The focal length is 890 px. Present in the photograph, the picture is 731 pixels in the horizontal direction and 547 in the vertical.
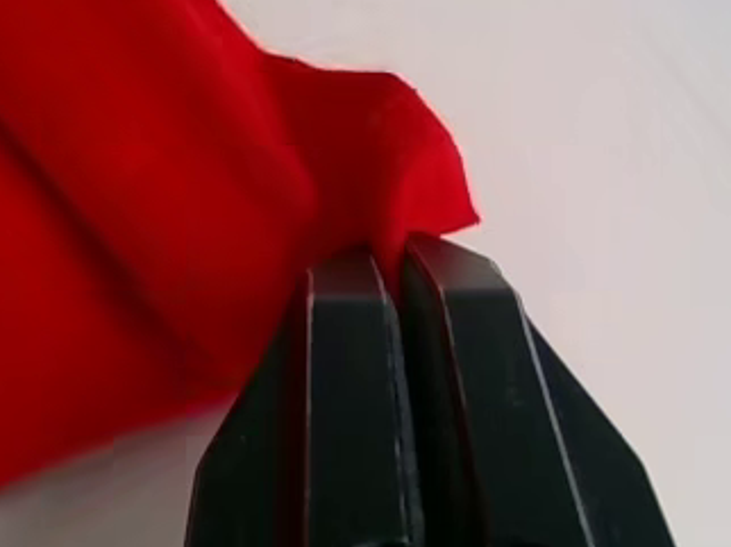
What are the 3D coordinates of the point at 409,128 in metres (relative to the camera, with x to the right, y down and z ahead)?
(0.005, -0.018, 0.111)

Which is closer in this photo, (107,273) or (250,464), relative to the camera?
(250,464)

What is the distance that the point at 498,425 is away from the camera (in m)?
0.064

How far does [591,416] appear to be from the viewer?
0.223ft

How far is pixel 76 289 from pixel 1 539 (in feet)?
0.103

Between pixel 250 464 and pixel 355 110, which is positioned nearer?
pixel 250 464

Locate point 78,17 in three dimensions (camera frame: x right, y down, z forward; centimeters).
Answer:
(-3.9, -3.5, 11.8)

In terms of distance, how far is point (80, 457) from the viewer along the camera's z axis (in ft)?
0.321

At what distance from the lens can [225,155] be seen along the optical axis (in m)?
0.114

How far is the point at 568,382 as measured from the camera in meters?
0.070

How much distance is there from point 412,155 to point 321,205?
0.50 inches

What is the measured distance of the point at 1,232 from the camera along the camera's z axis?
0.348ft

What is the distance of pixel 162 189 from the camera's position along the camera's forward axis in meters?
0.112

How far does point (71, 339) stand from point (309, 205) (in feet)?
0.108

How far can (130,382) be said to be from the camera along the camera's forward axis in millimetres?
105

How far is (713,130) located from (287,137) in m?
0.221

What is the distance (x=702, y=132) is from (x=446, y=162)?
0.646ft

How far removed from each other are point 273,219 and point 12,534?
0.153ft

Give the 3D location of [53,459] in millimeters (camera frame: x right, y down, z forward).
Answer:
(-34, 20, 96)

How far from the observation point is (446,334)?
0.071 meters
